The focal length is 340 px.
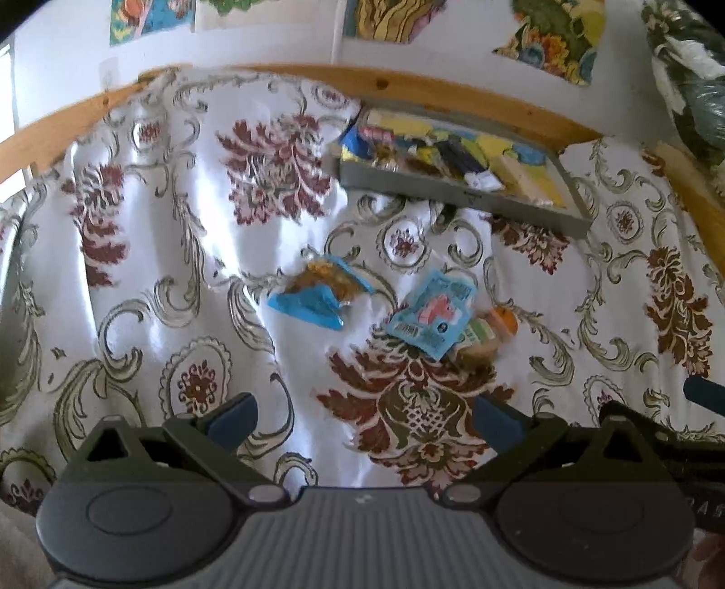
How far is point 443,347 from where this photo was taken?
293mm

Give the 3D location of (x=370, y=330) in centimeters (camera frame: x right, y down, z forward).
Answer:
(0.4, 1.5, 31.3)

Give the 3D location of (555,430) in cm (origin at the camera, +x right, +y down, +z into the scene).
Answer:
(5.4, 3.3, 8.1)

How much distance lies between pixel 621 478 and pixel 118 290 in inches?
12.76

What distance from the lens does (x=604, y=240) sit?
409 millimetres

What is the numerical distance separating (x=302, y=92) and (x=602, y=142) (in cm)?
53.0

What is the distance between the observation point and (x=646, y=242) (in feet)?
1.14

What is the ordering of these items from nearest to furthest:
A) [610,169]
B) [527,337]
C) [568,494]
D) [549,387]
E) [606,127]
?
[568,494] → [549,387] → [527,337] → [610,169] → [606,127]

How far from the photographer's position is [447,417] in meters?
0.25

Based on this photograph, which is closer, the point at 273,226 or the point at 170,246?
the point at 170,246

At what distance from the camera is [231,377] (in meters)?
0.23

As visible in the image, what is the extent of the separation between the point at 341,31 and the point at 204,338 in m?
0.60

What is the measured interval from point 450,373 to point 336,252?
0.18 metres

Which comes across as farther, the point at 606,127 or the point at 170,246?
the point at 606,127

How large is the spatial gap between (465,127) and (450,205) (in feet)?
0.82

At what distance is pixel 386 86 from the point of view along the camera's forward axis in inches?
19.56

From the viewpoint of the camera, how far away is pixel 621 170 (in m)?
0.41

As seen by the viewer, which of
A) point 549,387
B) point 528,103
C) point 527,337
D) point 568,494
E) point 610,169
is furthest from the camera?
point 528,103

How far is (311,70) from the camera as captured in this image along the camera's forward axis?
1.553 feet

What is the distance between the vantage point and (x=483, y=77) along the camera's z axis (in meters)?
0.52

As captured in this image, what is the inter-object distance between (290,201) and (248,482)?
34.6 centimetres

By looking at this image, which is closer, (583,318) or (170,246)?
(170,246)

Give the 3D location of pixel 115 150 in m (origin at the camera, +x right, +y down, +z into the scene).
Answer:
(-0.291, -0.191, 0.275)
